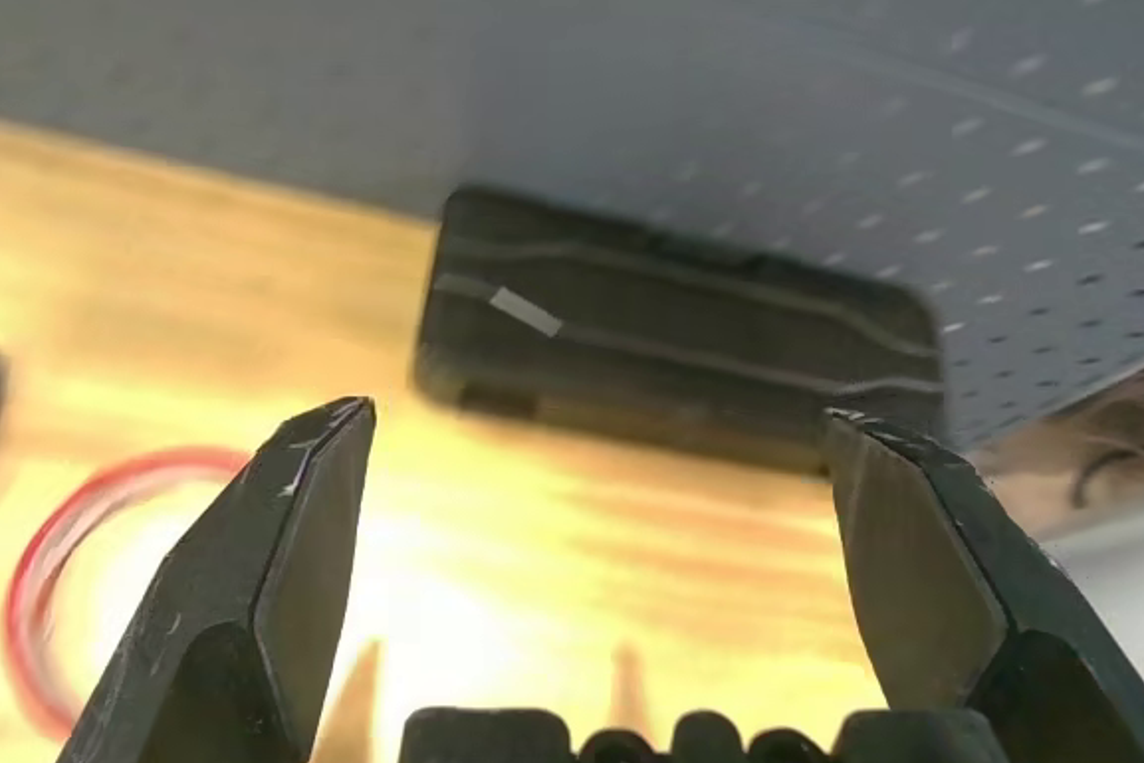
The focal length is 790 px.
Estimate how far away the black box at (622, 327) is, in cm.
29.3
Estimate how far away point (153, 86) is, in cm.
26.4
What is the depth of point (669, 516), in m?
0.28
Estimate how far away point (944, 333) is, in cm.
35.1
